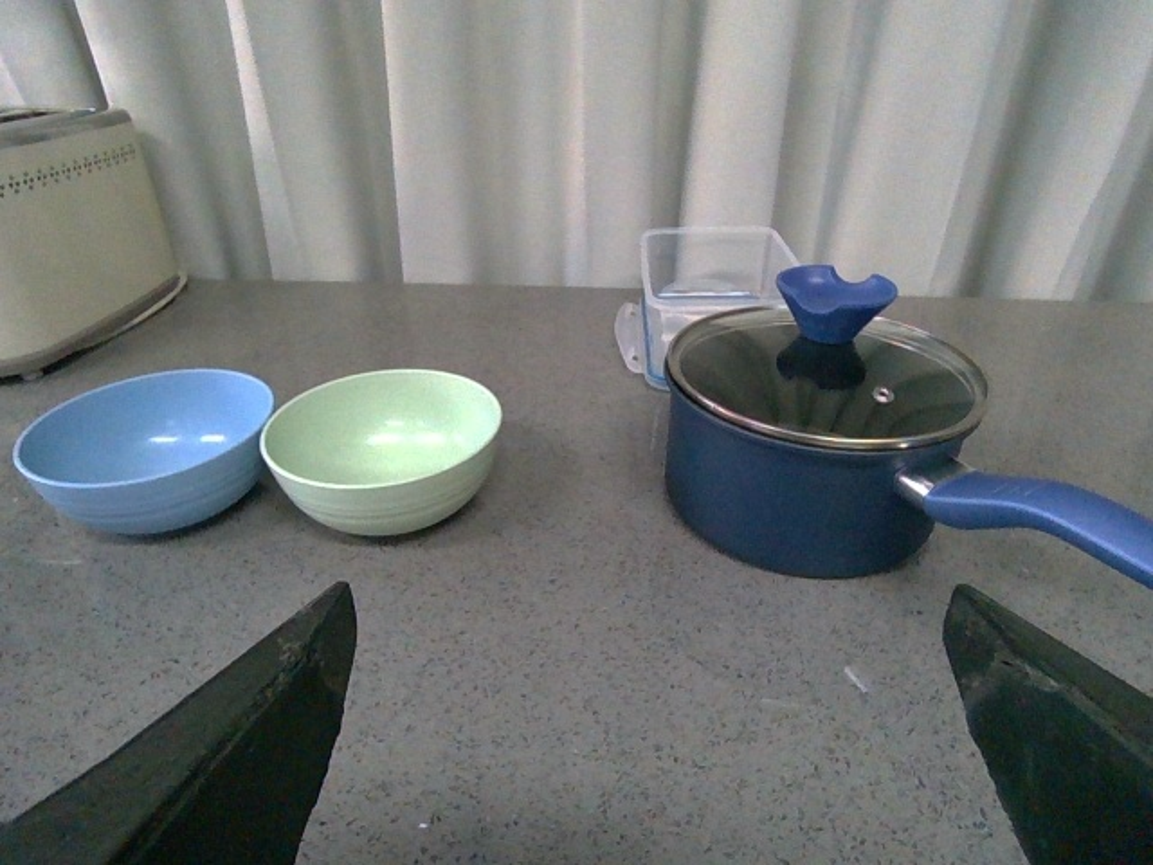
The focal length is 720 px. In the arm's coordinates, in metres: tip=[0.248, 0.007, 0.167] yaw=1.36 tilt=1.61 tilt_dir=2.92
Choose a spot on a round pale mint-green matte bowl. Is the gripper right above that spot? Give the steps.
Round pale mint-green matte bowl: at (382, 449)
Going straight down, the gripper lands: below the picture
Gap right in the picture ≈ -0.138 m
Gap up in the picture ≈ 0.329 m
Picture right, in the arm's axes = (cos(yaw), sin(yaw)) = (cos(1.36), sin(1.36)) = (0.209, 0.978)
Picture up, in the arm's axes = (-sin(yaw), cos(yaw)) = (-0.978, 0.209)
Move = gap right * picture right + gap up * picture up = -0.138 * (0.209, 0.978) + 0.329 * (-0.978, 0.209) = (-0.351, -0.066) m
New position = tip + move = (0.248, 0.007) + (-0.351, -0.066) = (-0.103, -0.059) m
Distance to move = sqrt((-0.351)^2 + (-0.066)^2) = 0.357 m
Lined up (within 0.02 m)? 0.357 >= 0.02, so no
